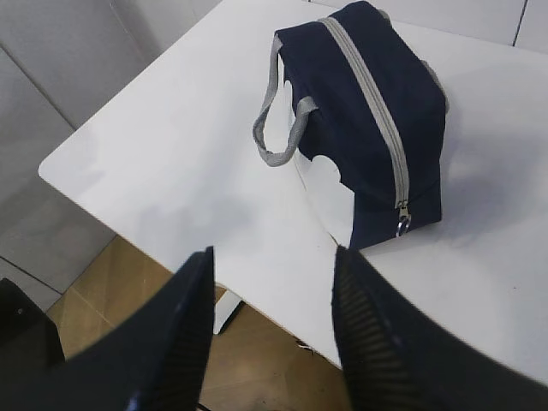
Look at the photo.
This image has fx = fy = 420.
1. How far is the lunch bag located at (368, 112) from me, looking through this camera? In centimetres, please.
40 centimetres
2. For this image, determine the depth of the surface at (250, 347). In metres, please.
1.25 metres
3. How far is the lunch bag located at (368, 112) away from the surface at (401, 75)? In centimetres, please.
5 centimetres
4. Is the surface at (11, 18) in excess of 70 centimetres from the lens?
Yep
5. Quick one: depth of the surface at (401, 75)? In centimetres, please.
40 centimetres
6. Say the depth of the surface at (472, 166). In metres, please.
0.58 metres
